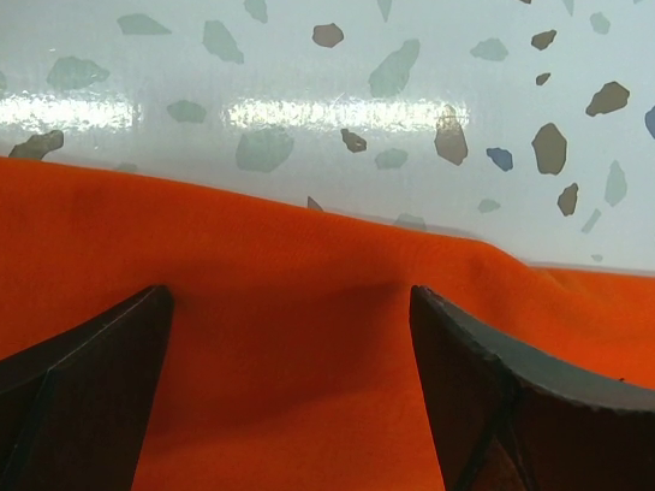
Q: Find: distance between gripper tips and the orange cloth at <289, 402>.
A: about 1.5 inches
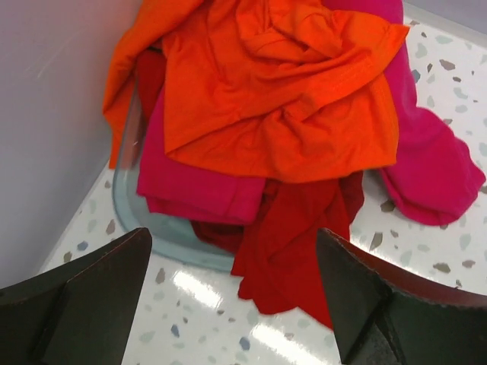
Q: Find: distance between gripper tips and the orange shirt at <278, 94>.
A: about 7.0 inches
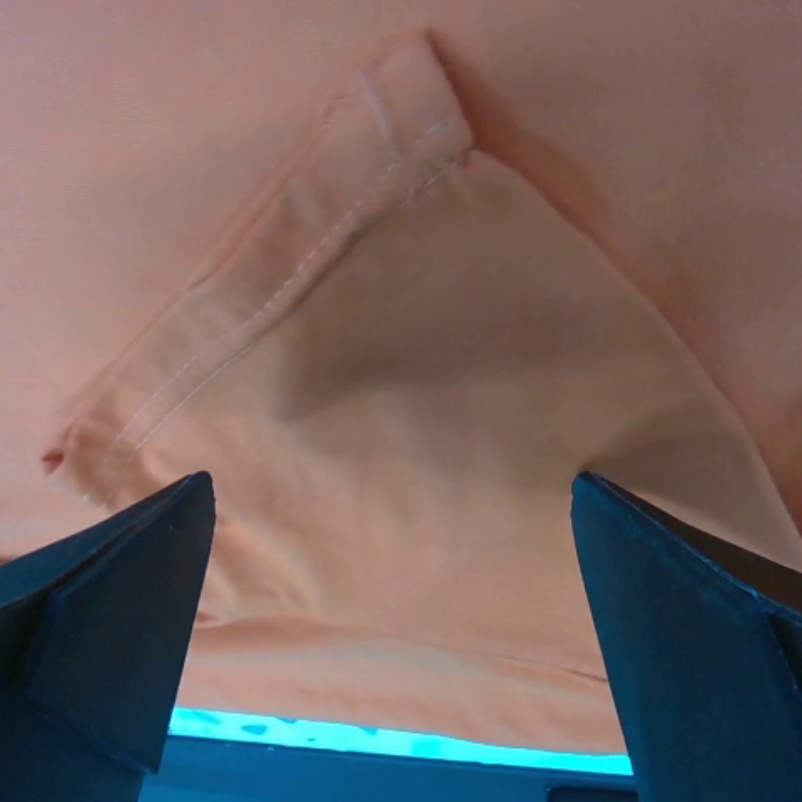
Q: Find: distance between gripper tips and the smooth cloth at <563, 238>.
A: about 2.6 inches
